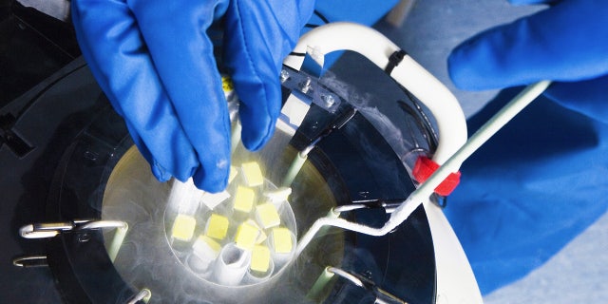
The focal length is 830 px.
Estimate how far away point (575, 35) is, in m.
0.497
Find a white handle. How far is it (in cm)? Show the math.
Pixel: (400, 75)
Edges: (316, 28), (465, 126)
Size in the image = sqrt((465 - 316)**2 + (126 - 28)**2) = 178 px
Real size ~ 14.0 cm
Distance from the camera = focal length * real size / size in the image = 830 * 14.0 / 178 = 65.3 cm
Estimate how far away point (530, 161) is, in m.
0.781
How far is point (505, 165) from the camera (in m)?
0.797
